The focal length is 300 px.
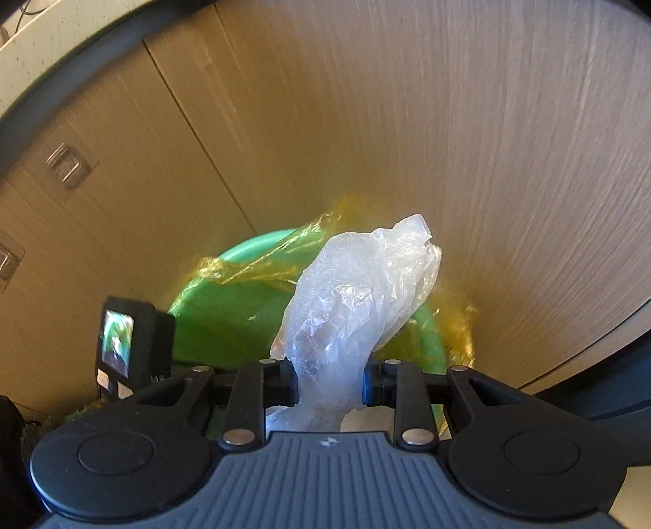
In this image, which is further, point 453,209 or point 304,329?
point 453,209

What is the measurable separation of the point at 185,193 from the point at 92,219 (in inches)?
3.85

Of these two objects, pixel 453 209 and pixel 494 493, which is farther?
pixel 453 209

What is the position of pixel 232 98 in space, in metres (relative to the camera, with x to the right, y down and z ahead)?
(-0.087, -0.160, 0.226)

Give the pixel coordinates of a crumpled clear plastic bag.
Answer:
[358,301]

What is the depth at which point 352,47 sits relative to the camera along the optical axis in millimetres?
138

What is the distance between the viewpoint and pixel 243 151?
0.919 feet

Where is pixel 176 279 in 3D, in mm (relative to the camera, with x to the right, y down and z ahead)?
(-179, 1, 323)

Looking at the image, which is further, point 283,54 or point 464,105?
point 283,54

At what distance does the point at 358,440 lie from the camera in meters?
0.06

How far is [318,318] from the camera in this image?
4.67 inches

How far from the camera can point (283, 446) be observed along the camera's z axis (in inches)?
2.10

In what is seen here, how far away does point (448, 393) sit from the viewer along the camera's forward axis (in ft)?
0.29

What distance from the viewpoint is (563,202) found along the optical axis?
138mm

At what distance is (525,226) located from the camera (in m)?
0.17

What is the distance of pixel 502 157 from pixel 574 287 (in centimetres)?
12.1

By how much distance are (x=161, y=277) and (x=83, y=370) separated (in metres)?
0.17

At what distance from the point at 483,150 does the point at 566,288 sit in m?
0.13

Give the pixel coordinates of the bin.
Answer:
(228, 305)
